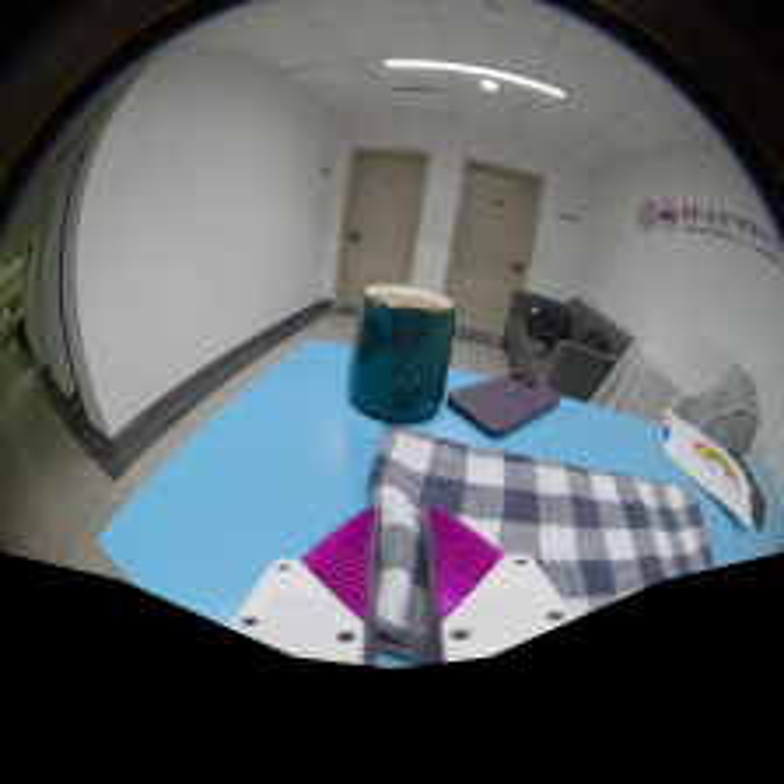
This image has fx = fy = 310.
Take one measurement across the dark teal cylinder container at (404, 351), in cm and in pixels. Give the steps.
Real size ≈ 9.0 cm
Edge pixels: (356, 346), (449, 362)
Size in pixels = √((449 - 356)² + (362 - 346)²) = 94 px
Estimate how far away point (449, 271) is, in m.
3.333
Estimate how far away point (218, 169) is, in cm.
135.4
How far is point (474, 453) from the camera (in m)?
0.249
